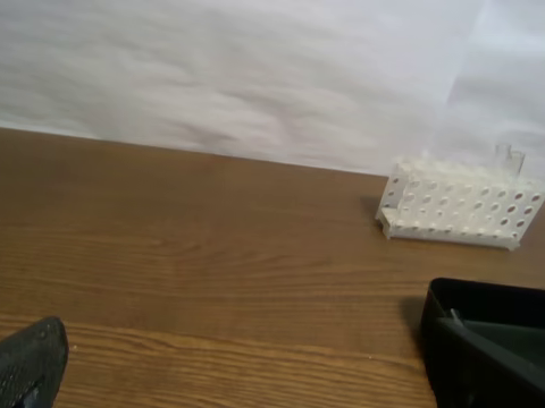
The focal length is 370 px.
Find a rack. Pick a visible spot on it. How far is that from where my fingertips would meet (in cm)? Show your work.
Where the fingertips would meet: at (243, 341), depth ≈ 9.6 cm
Rack: at (460, 203), depth ≈ 45.1 cm
Ahead = object depth - fingertip depth = 45.1 - 9.6 = 35.5 cm
Right of the fingertips ≈ 26.8 cm
Down from the fingertips ≈ -3.8 cm
Straight-line distance = √(ahead² + right² + down²) = √(35.5² + 26.8² + (-3.8)²) = 44.6 cm
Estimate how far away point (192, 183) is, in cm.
54.1
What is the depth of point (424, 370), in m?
0.303
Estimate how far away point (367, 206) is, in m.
0.540
